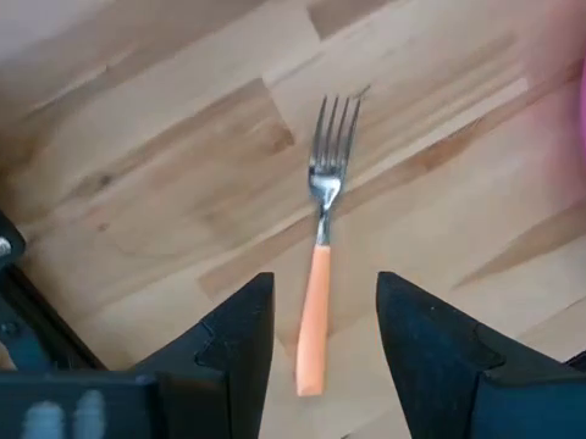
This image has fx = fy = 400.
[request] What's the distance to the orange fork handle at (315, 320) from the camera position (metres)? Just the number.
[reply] 0.269
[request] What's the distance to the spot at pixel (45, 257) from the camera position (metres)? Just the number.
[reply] 0.234
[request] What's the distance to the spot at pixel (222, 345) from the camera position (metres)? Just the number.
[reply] 0.065
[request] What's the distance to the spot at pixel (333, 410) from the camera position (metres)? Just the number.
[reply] 0.303
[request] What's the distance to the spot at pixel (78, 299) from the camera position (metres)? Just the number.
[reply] 0.245
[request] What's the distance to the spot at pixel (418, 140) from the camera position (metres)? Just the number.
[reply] 0.253
